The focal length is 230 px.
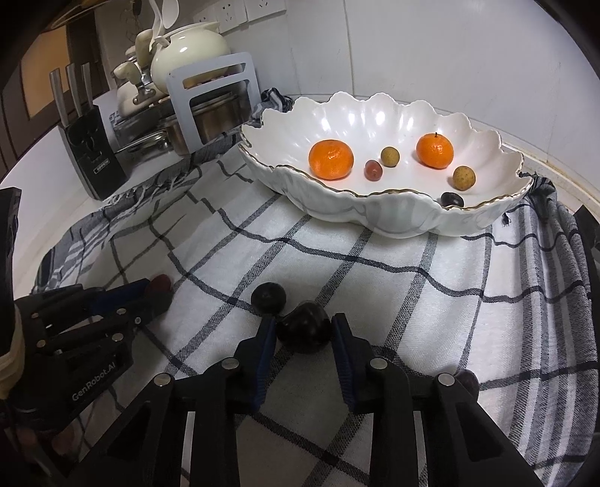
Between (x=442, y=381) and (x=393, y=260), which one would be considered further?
(x=393, y=260)

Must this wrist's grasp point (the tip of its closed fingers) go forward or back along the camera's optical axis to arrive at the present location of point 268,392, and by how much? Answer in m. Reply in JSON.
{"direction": "back", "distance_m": 0.019}

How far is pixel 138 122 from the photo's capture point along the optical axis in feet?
1.490

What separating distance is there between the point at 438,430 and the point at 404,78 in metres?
0.393

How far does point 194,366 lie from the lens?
122 millimetres

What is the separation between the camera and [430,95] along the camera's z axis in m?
0.241

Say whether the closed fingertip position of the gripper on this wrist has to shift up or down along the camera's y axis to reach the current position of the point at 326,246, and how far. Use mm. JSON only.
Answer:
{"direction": "up", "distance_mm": 45}

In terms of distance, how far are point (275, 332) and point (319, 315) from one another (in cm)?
2.4

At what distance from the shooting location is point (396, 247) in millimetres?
164

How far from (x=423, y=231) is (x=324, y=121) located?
225 millimetres

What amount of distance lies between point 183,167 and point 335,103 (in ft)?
0.788

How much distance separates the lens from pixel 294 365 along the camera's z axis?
11.9 centimetres

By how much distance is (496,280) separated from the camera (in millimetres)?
129

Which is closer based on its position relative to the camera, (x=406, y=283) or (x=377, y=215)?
(x=377, y=215)

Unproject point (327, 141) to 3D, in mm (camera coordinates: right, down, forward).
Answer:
(24, -115, 208)

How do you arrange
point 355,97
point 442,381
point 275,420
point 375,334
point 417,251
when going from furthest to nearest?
point 355,97
point 417,251
point 375,334
point 275,420
point 442,381

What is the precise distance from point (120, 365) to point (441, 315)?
181mm

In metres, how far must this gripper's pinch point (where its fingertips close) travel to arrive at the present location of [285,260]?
0.054

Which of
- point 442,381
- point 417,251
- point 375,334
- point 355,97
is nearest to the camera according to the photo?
point 442,381

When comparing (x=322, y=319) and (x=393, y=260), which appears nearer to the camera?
(x=322, y=319)

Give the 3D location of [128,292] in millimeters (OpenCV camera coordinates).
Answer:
(-132, 27, 137)

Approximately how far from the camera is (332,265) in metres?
0.162

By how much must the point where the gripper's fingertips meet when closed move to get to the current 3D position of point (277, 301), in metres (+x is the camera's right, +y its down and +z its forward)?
(-0.017, -0.010, 0.009)

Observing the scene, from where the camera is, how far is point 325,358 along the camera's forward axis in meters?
0.119

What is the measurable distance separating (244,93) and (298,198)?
14.00 inches

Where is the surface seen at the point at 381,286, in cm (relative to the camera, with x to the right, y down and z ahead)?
(5.1, 1.9, 14.4)

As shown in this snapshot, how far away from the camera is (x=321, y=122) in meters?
0.271
